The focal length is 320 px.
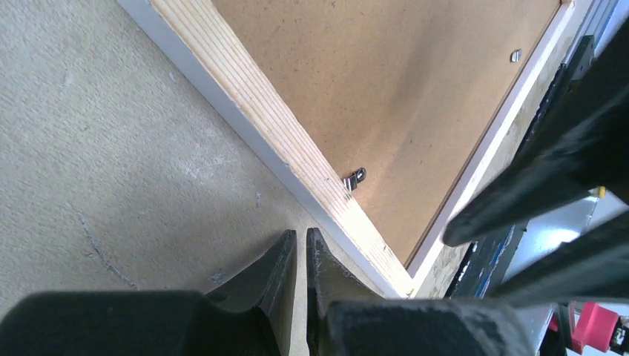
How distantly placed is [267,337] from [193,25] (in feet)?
0.271

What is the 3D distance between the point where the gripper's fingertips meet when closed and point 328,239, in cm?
2.8

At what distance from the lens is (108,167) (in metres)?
0.099

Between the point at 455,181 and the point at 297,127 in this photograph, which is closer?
the point at 297,127

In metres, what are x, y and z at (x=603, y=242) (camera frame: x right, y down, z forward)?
(0.080, 0.017, 0.088)

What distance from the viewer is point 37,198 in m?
0.090

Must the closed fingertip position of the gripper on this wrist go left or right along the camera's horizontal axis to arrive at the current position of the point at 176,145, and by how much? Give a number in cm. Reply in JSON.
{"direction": "left", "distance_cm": 4.3}

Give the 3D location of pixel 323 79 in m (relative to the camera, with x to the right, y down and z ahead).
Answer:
(0.002, -0.043, 0.134)

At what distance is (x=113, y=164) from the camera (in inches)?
3.94

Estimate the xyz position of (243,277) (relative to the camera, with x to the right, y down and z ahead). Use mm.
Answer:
(-21, 26, 88)

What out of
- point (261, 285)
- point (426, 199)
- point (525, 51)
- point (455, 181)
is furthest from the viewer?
point (525, 51)

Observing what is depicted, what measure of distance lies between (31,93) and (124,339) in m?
0.089

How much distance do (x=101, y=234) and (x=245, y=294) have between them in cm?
6.2

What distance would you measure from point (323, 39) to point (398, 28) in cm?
5.0

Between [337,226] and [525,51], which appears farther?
[525,51]

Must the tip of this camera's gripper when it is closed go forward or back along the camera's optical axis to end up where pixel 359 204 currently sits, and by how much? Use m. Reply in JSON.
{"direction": "forward", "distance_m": 0.020}

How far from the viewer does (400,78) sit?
16.7cm

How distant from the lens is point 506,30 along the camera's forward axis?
0.238 m

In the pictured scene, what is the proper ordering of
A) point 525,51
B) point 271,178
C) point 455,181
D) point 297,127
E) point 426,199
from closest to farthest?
point 297,127 < point 271,178 < point 426,199 < point 455,181 < point 525,51

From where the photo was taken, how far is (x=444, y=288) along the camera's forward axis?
0.298m

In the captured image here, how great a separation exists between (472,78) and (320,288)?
0.199 metres

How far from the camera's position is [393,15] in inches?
6.00

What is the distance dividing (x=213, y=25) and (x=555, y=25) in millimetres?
336

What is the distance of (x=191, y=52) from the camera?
0.090 m

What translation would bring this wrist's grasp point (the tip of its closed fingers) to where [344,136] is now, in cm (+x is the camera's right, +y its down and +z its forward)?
(2.0, -4.6, 0.1)

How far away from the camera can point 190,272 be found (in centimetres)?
12.6

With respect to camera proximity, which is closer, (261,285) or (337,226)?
(261,285)
